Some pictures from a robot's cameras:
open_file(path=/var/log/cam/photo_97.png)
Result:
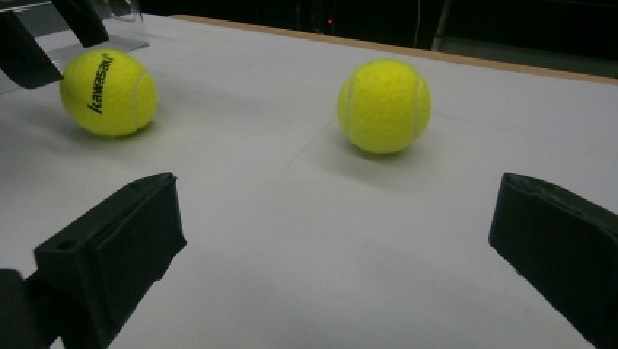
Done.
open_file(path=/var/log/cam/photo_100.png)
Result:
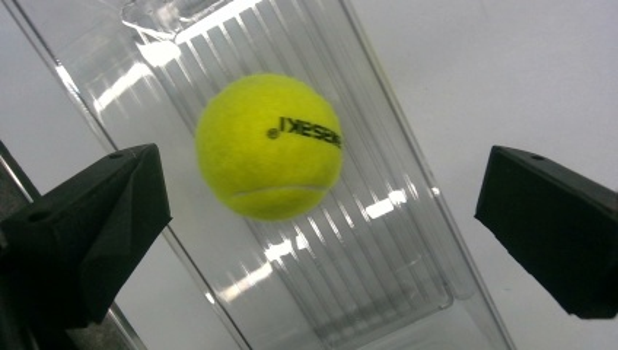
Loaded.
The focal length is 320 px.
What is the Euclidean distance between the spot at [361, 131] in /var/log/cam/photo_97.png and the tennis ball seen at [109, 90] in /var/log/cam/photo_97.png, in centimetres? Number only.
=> 17.8
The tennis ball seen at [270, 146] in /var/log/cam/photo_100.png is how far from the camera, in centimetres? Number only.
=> 11.6
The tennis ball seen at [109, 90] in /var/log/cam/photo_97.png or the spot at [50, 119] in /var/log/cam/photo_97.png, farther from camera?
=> spot at [50, 119] in /var/log/cam/photo_97.png
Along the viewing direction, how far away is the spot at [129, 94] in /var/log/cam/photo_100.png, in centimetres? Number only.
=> 17.7
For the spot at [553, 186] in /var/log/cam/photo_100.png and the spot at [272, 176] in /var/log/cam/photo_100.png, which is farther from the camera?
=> spot at [272, 176] in /var/log/cam/photo_100.png
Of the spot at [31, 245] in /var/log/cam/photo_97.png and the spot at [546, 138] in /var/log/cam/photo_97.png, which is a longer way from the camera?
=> spot at [546, 138] in /var/log/cam/photo_97.png
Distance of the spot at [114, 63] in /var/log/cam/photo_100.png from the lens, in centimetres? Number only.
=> 17.4
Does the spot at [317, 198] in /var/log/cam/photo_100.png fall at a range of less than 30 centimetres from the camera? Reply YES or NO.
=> YES.
